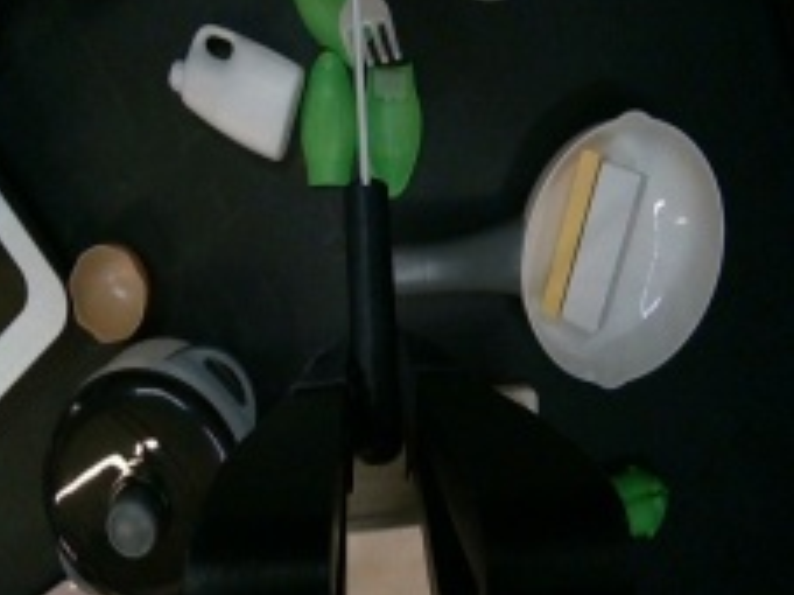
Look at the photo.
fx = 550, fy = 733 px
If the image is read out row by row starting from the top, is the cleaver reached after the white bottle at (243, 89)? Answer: yes
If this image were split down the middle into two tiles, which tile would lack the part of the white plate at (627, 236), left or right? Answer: left
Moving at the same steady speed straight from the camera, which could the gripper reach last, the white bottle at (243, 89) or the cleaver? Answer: the white bottle
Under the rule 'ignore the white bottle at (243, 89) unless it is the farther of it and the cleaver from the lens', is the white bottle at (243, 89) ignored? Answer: no
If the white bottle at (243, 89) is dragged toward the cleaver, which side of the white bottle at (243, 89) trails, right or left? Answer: left
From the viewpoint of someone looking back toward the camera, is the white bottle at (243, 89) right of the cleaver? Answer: yes
